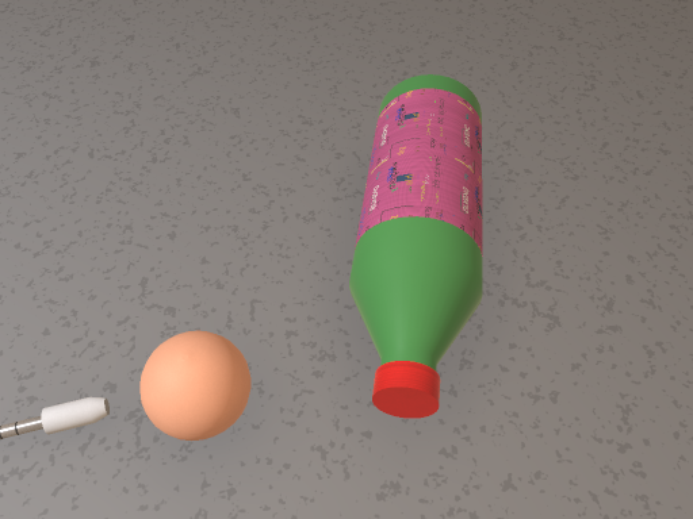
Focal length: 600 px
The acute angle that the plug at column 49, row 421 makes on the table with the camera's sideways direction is 16°.
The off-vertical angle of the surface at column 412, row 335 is 63°.
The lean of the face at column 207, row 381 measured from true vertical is 55°.
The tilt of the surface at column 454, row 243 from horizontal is 28°.
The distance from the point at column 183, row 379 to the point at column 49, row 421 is 0.081 m.
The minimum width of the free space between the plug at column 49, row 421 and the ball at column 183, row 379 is 0.025 m.
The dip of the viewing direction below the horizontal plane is 50°.
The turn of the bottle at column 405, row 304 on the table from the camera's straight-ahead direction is 8°.
